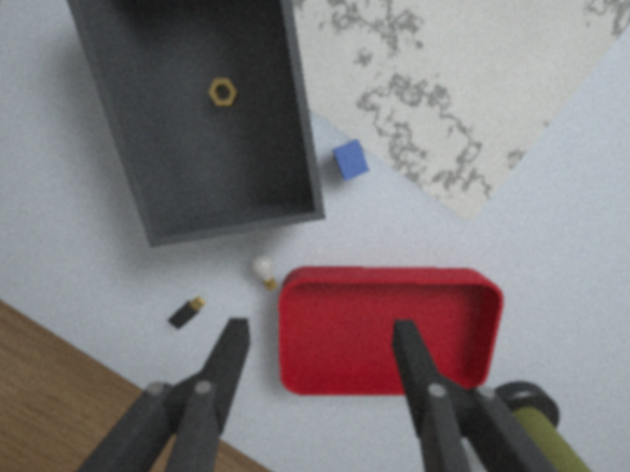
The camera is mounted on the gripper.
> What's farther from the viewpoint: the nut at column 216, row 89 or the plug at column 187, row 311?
The plug
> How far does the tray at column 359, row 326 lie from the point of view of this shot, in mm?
351 millimetres
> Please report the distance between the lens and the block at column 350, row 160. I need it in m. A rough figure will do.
0.29 metres
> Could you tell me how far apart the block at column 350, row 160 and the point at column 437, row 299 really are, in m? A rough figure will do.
0.17 metres
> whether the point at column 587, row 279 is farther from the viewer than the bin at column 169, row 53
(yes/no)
Yes
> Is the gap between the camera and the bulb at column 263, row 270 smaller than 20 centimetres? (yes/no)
No
